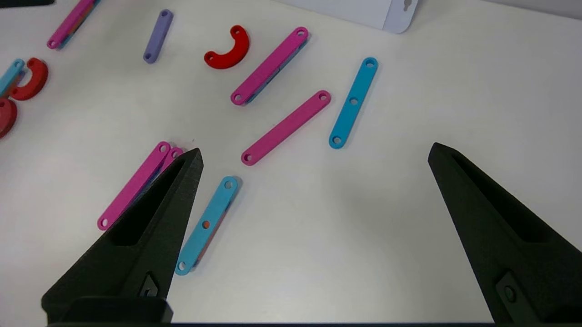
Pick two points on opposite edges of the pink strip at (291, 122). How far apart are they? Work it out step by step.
True span ≈ 12.8 cm
Opposite edges: (243, 162), (328, 93)
Apparent span = √((328 - 243)² + (162 - 93)²) = 109 px
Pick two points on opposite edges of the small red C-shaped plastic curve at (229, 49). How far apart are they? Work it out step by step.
True span ≈ 6.3 cm
Opposite edges: (212, 67), (246, 33)
Apparent span = √((246 - 212)² + (67 - 33)²) = 48 px
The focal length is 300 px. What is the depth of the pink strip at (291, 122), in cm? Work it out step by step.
Distance from the camera = focal length · true span / apparent span = 300 · 12.8 / 109 = 35.2 cm
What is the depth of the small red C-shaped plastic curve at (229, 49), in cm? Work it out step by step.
Distance from the camera = focal length · true span / apparent span = 300 · 6.3 / 48 = 39.4 cm
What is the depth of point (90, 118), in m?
0.415
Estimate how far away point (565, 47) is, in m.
0.312
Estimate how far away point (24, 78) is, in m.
0.466
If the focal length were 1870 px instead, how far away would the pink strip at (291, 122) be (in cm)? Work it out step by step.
Distance from the camera = focal length · true span / apparent span = 1870 · 12.8 / 109 = 219.6 cm
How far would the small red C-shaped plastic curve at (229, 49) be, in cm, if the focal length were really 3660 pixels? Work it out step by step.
Distance from the camera = focal length · true span / apparent span = 3660 · 6.3 / 48 = 480.4 cm
